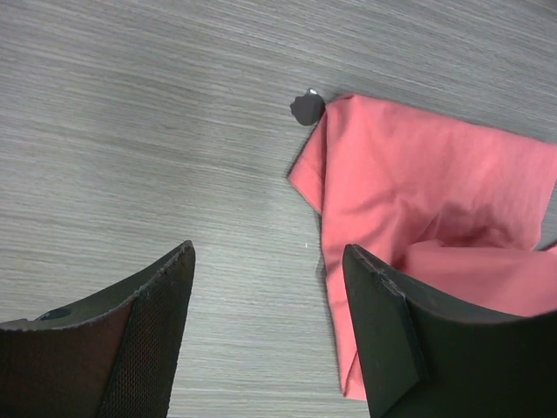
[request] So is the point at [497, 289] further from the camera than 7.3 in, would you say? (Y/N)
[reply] Y
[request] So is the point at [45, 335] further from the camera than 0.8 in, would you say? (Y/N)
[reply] Y
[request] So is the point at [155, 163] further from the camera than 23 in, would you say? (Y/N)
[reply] N
